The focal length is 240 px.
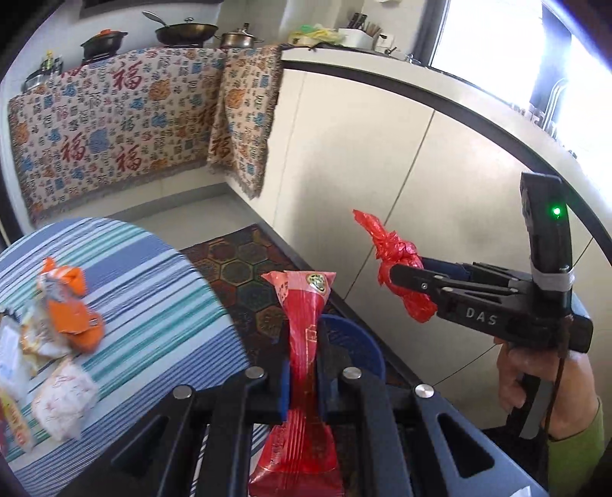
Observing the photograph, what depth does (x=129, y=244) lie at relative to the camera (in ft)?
0.934

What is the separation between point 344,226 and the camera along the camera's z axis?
659 millimetres

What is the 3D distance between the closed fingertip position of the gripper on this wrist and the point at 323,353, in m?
0.042

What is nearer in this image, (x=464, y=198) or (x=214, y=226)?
(x=464, y=198)

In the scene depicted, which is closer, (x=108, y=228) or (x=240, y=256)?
(x=108, y=228)

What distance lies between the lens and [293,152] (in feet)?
2.312

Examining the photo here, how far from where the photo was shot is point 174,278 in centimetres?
26.7

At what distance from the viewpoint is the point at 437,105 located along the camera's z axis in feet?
1.096

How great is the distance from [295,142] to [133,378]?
730 millimetres

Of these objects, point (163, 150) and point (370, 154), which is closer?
point (370, 154)

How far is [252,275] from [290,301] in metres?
0.808

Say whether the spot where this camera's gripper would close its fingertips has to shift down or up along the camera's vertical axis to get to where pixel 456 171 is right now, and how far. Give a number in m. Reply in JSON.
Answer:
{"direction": "up", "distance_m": 0.221}

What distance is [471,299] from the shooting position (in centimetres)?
11.4

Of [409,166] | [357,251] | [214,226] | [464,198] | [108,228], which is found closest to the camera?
[108,228]

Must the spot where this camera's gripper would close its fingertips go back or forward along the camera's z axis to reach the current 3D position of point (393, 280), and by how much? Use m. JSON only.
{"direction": "forward", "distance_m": 0.068}

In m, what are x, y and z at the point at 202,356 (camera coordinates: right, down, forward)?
(-0.099, 0.092, 0.209)

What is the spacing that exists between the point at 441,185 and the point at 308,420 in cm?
48.9

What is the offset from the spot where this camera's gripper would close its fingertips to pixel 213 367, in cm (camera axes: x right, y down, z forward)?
(-8.7, 6.6, 7.4)

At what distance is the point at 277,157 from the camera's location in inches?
30.45

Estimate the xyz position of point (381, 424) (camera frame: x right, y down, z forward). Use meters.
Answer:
(0.022, 0.045, 0.052)

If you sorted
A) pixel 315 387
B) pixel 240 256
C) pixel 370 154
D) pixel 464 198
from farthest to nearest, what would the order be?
pixel 240 256
pixel 370 154
pixel 464 198
pixel 315 387

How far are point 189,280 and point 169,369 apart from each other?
0.118m

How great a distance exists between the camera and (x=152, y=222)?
3.177 feet

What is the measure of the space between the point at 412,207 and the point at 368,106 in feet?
0.859

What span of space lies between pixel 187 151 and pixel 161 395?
3.338 feet

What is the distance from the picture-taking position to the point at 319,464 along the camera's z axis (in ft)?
0.220

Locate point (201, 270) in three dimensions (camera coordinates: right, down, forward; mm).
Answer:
(-383, 24, 846)
